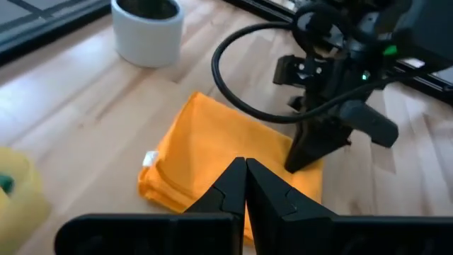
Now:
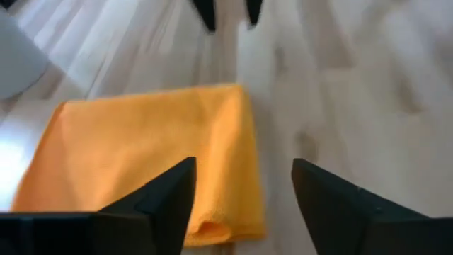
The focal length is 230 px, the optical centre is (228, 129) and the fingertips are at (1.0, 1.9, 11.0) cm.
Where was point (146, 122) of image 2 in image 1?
[250, 144]
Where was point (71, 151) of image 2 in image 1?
[195, 132]
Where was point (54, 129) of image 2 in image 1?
[187, 108]
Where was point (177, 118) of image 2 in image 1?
[271, 154]
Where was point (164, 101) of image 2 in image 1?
[266, 135]
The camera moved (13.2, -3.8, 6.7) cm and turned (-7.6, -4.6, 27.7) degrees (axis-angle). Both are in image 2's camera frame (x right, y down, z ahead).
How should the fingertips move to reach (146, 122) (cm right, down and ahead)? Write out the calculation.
Same point in image 1: (250, 144)
Lens distortion: small
Corrected for the turn = (250, 144) rotated by (7.6, 4.6, -27.7) degrees = (265, 98)
Disparity in x = 265 - 146 = 119 px
Pixels from centre = 265 - 228 = 37 px
Depth = (focal length · move right - pixels from centre · move ahead) / disparity = (230 · 13.2 - 37 · 6.7) / 119 = (3036 - 247.9) / 119 = 2788.1 / 119 = 23.4 cm
Right of the camera = (x - centre x) · depth / focal length = (146 - 228) · 23.4 / 230 = -8.3 cm
Down from the camera = (y - centre y) · depth / focal length = (122 - 129) · 23.4 / 230 = -0.7 cm
From the fingertips = (right, down, depth) - fingertips = (-8.3, -0.7, 23.4) - (1.0, 1.9, 11.0) = (-9.3, -2.6, 12.4) cm
Between the fingers? no
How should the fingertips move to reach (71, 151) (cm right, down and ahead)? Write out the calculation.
Same point in image 1: (195, 132)
Lens distortion: small
Corrected for the turn = (195, 132) rotated by (7.6, 4.6, -27.7) degrees = (211, 113)
Disparity in x = 211 - 71 = 140 px
Pixels from centre = 211 - 228 = -17 px
Depth = (focal length · move right - pixels from centre · move ahead) / disparity = (230 · 13.2 - (-17) · 6.7) / 140 = (3036 - (-113.9)) / 140 = 3149.9 / 140 = 22.5 cm
Right of the camera ≈ -15.5 cm
Down from the camera ≈ 2.1 cm
From the fingertips = (right, down, depth) - fingertips = (-15.5, 2.1, 22.5) - (1.0, 1.9, 11.0) = (-16.5, 0.2, 11.5) cm
Between the fingers? no
